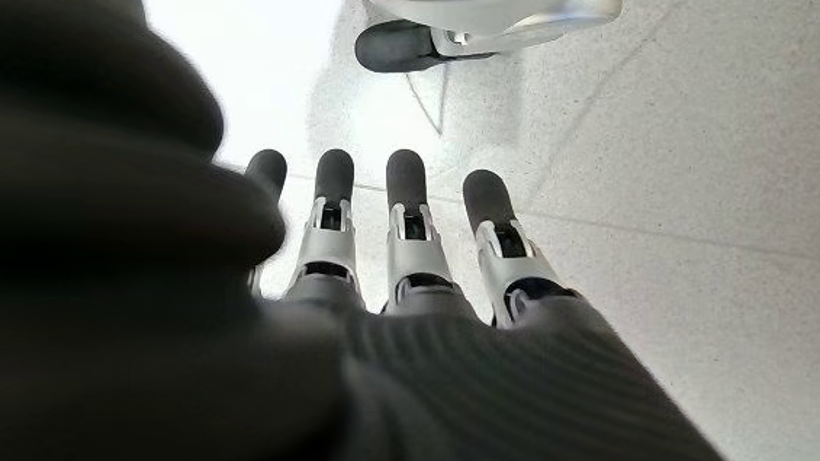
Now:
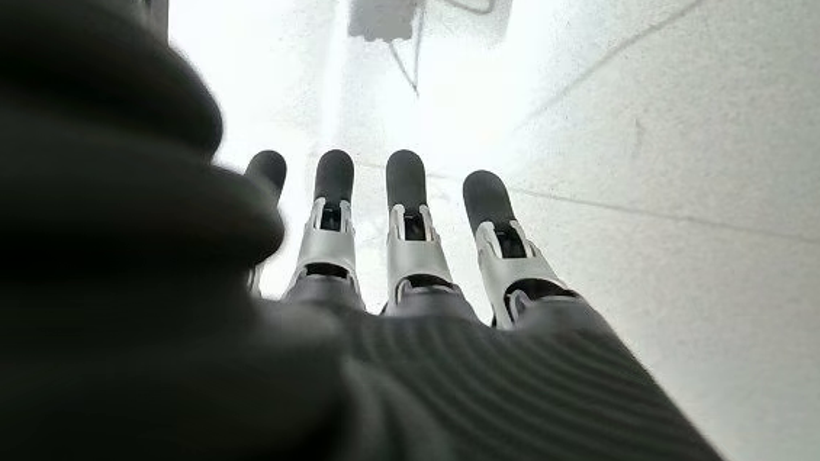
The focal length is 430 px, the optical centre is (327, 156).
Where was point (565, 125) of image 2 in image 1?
[366, 128]
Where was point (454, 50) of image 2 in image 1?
[273, 63]
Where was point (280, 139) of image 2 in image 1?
hidden
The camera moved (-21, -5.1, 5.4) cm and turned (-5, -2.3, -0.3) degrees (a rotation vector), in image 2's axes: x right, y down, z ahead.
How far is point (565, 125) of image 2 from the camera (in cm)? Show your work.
In image 1: (366, 128)
Lens distortion: small
Without the rotation = (366, 128) rotated by (5, 2.3, 0.3) degrees = (384, 90)
Shift in x = 384 - 565 = -181 px
Pixels from centre = 384 - 327 = 57 px
Depth = (focal length * move right - pixels from centre * move ahead) / shift = (430 * (-21) - 57 * 5.4) / (-181) = (-9030 - 307.8) / (-181) = -9337.8 / (-181) = 51.6 cm
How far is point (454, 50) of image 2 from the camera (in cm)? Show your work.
In image 1: (273, 63)
Lens distortion: small
Without the rotation = (273, 63) rotated by (5, 2.3, 0.3) degrees = (290, 23)
Shift in x = 290 - 454 = -164 px
Pixels from centre = 290 - 327 = -37 px
Depth = (focal length * move right - pixels from centre * move ahead) / shift = (430 * (-21) - (-37) * 5.4) / (-164) = (-9030 - (-199.8)) / (-164) = -8830.2 / (-164) = 53.8 cm
